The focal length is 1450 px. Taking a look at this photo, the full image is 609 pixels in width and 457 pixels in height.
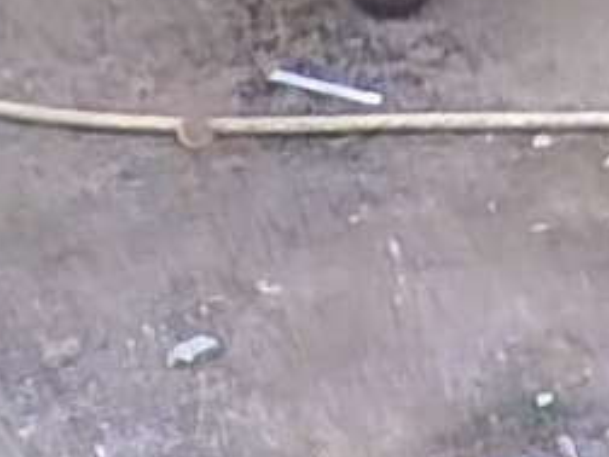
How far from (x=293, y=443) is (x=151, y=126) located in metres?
0.56

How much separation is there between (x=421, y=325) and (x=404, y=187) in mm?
210

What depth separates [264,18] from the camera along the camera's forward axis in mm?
1792

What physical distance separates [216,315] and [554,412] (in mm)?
343

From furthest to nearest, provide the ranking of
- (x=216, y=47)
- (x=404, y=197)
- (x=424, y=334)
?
(x=216, y=47), (x=404, y=197), (x=424, y=334)

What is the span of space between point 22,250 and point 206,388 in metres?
0.31

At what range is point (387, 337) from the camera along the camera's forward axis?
1334 mm

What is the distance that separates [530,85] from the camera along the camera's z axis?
1655mm

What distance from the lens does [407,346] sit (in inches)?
51.98

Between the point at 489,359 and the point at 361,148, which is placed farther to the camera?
the point at 361,148

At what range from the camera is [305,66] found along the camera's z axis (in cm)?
173.1

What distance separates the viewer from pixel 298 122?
5.392 feet

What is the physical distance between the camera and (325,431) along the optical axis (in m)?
1.22

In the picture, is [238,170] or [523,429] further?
[238,170]

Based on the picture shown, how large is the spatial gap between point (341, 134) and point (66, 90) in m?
0.37

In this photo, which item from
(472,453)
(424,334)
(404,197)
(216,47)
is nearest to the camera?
(472,453)

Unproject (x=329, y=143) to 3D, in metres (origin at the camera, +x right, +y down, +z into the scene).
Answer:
(0.027, -0.091, 1.576)

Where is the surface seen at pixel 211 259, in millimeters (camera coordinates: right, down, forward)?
(-93, 32, 1455)

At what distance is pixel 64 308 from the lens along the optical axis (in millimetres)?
1407

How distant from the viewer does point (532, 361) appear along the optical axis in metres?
1.30

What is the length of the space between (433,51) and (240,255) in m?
0.41

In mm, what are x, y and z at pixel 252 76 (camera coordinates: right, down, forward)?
(-62, -181, 1735)

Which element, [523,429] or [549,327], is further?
[549,327]
